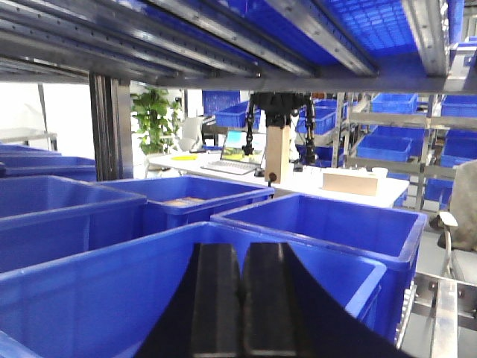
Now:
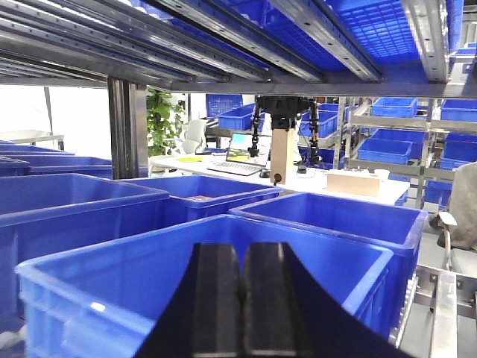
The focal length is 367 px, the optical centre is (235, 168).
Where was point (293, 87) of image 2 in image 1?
[283, 83]
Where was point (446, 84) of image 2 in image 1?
[446, 78]
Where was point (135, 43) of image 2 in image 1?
[110, 35]
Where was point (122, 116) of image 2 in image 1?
[104, 114]
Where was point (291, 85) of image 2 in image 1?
[282, 80]
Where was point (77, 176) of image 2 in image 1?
[52, 179]
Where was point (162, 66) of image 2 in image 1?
[143, 60]
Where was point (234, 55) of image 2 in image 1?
[219, 48]
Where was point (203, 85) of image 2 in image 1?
[190, 81]
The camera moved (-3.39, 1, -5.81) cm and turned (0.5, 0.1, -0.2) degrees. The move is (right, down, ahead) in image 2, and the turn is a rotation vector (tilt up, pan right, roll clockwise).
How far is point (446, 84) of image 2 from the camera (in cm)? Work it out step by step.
Same point in image 1: (446, 78)
Lens distortion: small
With the camera's turn undone = (446, 78) rotated by (-0.5, -0.1, 0.2) degrees = (445, 82)
Disparity in y = 82 - 84 = -2 px, too small to triangulate
Depth ≈ 81.8 cm
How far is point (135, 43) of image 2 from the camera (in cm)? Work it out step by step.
Same point in image 1: (110, 35)
Lens distortion: small
With the camera's turn undone = (110, 35) rotated by (-0.5, -0.1, 0.2) degrees = (110, 38)
Disparity in x = 110 - 135 = -25 px
Pixels from centre = 110 - 235 = -125 px
Depth = (focal length · move right - pixels from centre · move ahead) / disparity = (367 · (-3.39) - (-125) · (-5.81)) / (-25) = (-1244.13 - 726.25) / (-25) = -1970.38 / (-25) = 78.8 cm
